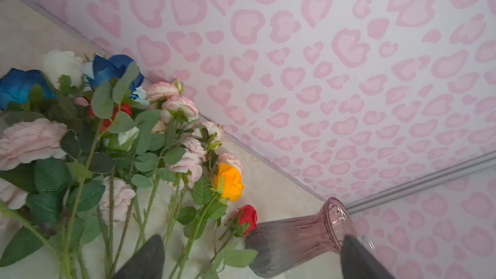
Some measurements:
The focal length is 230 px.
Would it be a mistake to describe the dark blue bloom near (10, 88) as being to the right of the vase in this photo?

yes

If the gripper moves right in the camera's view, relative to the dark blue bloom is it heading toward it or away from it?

away from it

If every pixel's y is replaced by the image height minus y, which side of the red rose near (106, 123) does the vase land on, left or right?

right

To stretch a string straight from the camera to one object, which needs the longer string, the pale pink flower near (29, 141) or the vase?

the vase

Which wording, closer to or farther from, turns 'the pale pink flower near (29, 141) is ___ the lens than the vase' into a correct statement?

closer to

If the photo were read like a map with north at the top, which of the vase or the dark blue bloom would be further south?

the vase

